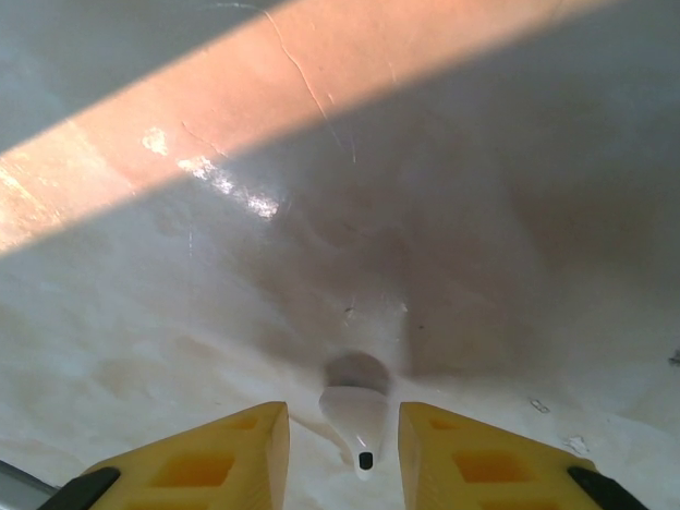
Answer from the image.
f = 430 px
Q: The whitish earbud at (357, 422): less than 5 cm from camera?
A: no
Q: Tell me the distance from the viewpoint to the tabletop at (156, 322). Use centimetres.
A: 10.6 cm
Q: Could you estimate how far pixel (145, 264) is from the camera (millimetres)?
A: 99 mm
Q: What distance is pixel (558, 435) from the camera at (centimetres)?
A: 10.3 cm
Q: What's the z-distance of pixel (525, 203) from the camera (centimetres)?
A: 8.0 cm
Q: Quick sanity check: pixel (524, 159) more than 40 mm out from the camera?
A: yes
